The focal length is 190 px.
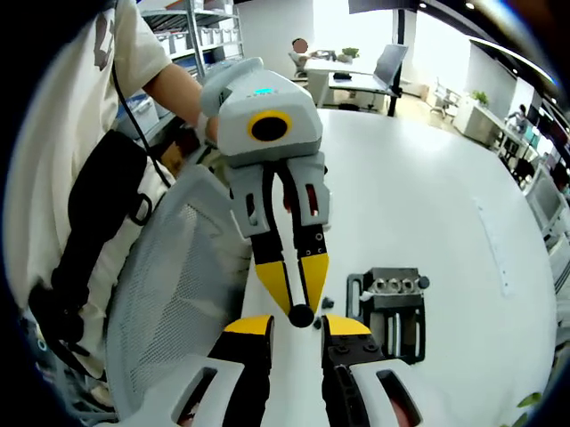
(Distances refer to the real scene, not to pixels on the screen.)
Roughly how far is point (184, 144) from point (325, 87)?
5.266 feet

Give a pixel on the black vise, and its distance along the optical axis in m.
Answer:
[393, 312], 0.215 m

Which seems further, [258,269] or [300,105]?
[258,269]

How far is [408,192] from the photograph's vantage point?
0.385 metres

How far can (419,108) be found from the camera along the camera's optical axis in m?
2.687

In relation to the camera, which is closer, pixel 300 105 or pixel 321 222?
pixel 300 105

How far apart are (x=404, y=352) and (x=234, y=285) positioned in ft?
0.985

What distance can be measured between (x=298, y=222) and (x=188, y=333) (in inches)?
9.25

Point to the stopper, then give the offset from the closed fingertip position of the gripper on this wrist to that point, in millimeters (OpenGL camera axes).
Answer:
(302, 314), offset (2, 1, 4)

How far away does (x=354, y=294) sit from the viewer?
272mm

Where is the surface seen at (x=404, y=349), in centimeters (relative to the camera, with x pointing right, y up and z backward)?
(15.7, -17.4, -19.2)

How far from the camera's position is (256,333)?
80 millimetres

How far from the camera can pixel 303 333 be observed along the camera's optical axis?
245mm

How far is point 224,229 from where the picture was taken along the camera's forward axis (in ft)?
1.049

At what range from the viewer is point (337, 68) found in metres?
1.580

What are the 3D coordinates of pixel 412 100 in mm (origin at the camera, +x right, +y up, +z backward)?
(2722, 2878, -2982)

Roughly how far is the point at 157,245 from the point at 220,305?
0.142m

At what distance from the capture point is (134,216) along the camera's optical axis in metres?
0.159

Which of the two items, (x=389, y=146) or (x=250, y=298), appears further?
(x=389, y=146)
